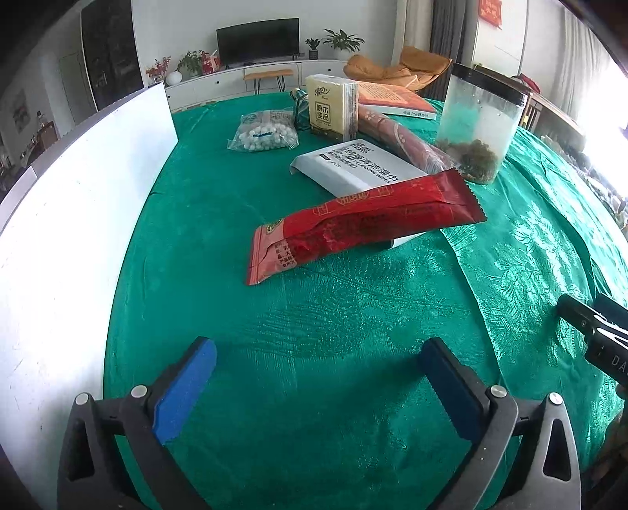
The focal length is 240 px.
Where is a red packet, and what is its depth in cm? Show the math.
Location: (365, 224)
Edge pixels: (351, 195), (364, 244)
Apparent size = sqrt((364 - 351)^2 + (244 - 195)^2) = 51 px
Actual size ≈ 2.6 cm
Distance from the camera = focal length * actual size / apparent size = 240 * 2.6 / 51 = 12.2 cm
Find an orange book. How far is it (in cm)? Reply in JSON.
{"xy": [396, 100], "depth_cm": 30.1}
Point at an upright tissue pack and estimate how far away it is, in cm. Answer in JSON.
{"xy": [331, 108], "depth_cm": 20.0}
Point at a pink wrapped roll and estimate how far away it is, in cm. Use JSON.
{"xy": [404, 143], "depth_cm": 18.7}
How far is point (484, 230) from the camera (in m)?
0.161
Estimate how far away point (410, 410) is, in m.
0.093
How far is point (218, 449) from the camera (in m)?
0.081
